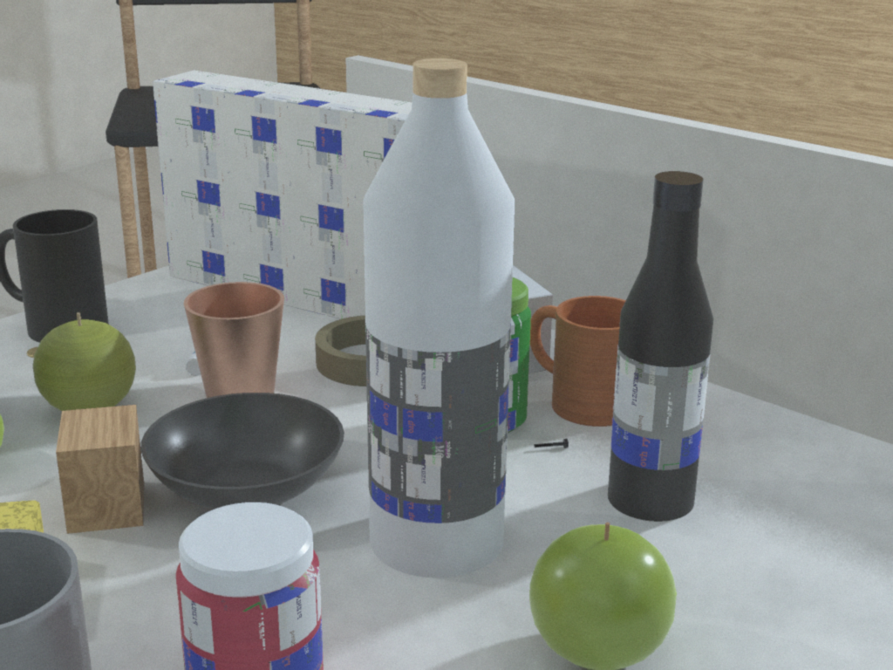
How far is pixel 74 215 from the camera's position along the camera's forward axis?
1110mm

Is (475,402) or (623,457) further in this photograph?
(623,457)

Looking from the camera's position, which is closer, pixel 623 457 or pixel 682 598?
pixel 682 598

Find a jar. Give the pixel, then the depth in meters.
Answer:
[249,591], 0.597 meters

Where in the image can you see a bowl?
(242, 447)

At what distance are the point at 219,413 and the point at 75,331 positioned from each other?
0.134 metres

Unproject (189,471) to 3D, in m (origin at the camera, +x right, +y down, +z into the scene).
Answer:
(-0.182, 0.097, 0.875)

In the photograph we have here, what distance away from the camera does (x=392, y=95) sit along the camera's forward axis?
1364 millimetres

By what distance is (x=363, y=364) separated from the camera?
3.313ft

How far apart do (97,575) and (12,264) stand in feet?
7.937

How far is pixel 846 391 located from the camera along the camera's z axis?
1101 mm

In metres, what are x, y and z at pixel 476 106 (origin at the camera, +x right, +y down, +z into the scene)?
(0.031, -0.237, 1.288)

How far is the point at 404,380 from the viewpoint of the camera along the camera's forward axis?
2.370 ft

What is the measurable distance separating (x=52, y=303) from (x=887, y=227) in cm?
71.2

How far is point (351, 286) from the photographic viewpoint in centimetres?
112.5

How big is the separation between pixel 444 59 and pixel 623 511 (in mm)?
334

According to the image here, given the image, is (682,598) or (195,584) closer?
(195,584)

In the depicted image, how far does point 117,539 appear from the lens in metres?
0.809

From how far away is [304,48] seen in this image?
108.30 inches
